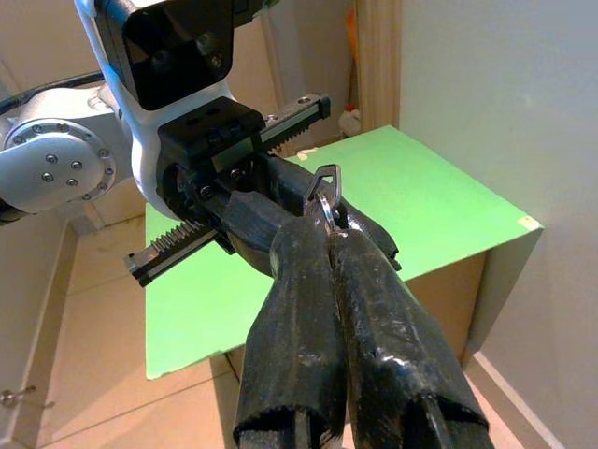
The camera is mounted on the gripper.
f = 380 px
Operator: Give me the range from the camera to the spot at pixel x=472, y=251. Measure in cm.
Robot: 56.6
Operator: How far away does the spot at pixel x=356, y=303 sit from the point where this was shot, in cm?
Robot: 6.4
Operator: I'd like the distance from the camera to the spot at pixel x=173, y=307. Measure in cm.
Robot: 59.0
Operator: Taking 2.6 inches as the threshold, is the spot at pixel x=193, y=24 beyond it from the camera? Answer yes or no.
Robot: yes
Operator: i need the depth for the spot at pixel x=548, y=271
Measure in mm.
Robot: 610
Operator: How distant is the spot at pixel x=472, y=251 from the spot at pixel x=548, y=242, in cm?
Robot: 13.4
